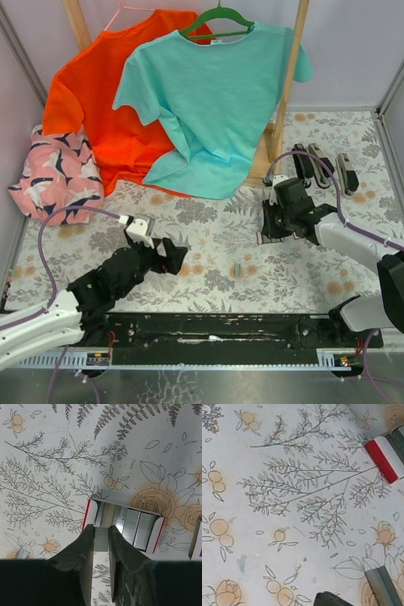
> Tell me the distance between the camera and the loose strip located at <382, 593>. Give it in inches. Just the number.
12.0
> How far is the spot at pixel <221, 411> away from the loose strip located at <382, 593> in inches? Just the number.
6.7
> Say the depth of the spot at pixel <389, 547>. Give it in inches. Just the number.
13.1
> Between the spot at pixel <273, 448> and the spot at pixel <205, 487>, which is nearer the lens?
spot at pixel <205, 487>
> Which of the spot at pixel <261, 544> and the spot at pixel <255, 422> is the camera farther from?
spot at pixel <255, 422>
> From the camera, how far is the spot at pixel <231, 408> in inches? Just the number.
12.3
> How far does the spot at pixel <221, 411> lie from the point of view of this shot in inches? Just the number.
12.1
